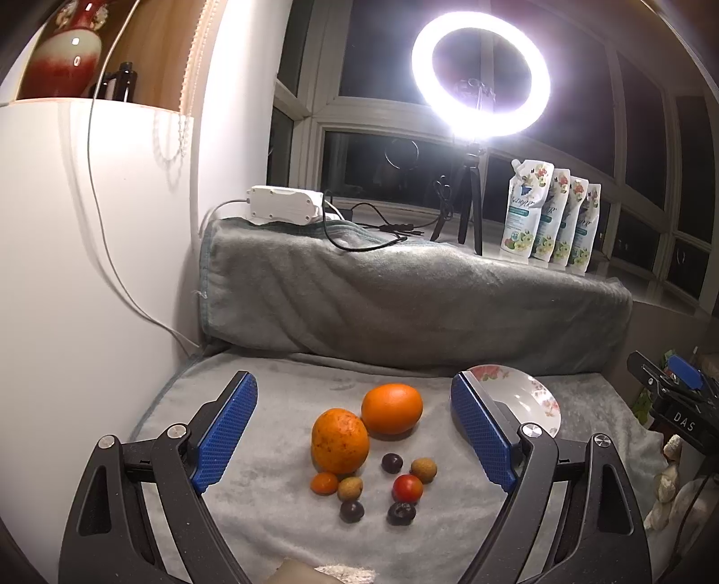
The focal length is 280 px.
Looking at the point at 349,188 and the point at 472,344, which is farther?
the point at 349,188

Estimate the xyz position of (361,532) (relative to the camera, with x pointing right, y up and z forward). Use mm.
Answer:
(6, -220, 192)

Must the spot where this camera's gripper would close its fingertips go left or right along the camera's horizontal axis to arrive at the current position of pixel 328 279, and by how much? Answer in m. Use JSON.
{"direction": "left", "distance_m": 0.036}

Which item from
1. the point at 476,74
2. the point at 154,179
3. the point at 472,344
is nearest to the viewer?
the point at 154,179

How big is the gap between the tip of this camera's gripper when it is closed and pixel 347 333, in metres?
0.280

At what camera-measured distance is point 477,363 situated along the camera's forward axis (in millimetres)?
419

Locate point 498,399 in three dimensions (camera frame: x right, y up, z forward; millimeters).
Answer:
(225, -157, 371)

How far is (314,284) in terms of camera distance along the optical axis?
1.266ft

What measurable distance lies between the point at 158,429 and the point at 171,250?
247mm

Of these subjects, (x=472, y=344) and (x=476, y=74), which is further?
(x=476, y=74)

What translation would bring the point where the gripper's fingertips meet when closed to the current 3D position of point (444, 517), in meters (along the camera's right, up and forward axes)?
(0.092, -0.188, 0.073)

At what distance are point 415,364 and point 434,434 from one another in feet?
0.431

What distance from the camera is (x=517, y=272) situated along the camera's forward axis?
0.368 metres

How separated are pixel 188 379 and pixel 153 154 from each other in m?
0.321

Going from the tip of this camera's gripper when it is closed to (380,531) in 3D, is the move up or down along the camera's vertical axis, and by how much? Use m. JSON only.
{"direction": "down", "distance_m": 0.186}

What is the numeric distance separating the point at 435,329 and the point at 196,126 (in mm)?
477

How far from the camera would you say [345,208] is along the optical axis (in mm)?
1095

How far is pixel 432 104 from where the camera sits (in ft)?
1.231

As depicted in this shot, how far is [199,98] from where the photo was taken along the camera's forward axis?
28.7 cm

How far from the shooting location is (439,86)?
365mm

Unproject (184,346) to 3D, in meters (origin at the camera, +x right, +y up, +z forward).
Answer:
(-0.275, -0.077, 0.381)

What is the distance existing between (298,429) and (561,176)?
0.709 m

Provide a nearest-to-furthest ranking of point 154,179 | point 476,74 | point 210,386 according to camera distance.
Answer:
point 154,179 → point 210,386 → point 476,74

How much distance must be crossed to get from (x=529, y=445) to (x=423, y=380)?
1.205ft

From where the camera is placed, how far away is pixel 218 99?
1.082ft

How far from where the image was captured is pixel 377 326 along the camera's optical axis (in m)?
0.396
